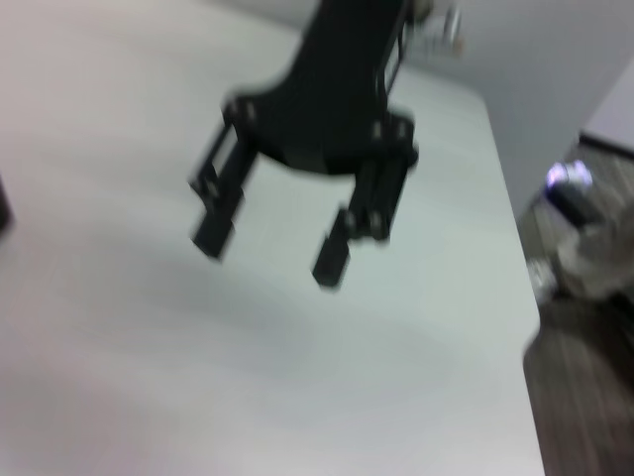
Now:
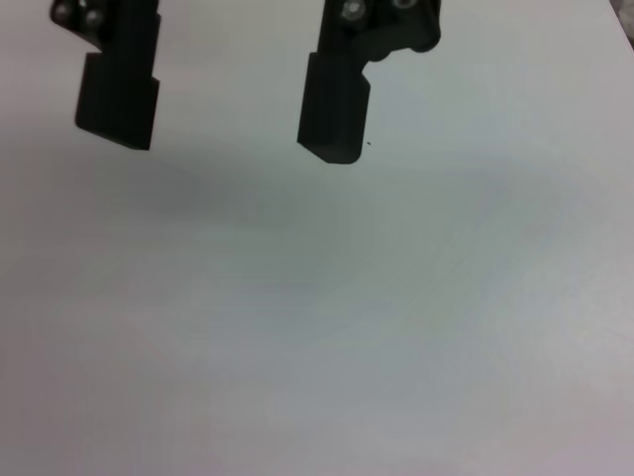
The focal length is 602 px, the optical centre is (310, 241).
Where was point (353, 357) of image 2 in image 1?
[294, 434]
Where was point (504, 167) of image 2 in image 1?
[422, 336]
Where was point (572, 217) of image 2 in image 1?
[460, 380]
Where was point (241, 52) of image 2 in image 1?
[260, 219]
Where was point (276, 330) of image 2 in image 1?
[247, 404]
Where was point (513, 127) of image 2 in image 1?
[433, 312]
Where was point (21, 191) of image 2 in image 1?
[95, 274]
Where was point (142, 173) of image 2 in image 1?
[178, 281]
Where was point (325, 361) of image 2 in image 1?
[275, 432]
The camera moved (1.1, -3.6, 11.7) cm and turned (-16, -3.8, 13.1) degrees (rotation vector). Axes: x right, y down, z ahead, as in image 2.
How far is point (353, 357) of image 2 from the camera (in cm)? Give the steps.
Same point in image 1: (294, 434)
Lens distortion: small
With the camera's turn undone = (294, 434) rotated by (16, 3.8, -13.1) degrees = (357, 255)
Disparity in y = 255 - 357 = -102 px
Pixels from centre = 255 - 241 = 14 px
Depth = (focal length × move down - pixels from centre × move ahead) / disparity = (602 × (-3.6) - 14 × 11.7) / (-102) = (-2167.2 - 163.8) / (-102) = -2331 / (-102) = 22.9 cm
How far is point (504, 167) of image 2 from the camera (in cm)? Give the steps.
Same point in image 1: (422, 336)
Lens distortion: small
With the camera's turn undone = (422, 336) rotated by (16, 3.8, -13.1) degrees = (464, 135)
Disparity in x = 464 - 504 = -40 px
Pixels from centre = 464 - 310 = 154 px
Depth = (focal length × move right - pixels from centre × move ahead) / disparity = (602 × 1.1 - 154 × 11.7) / (-40) = (662.2 - 1801.8) / (-40) = -1139.6 / (-40) = 28.5 cm
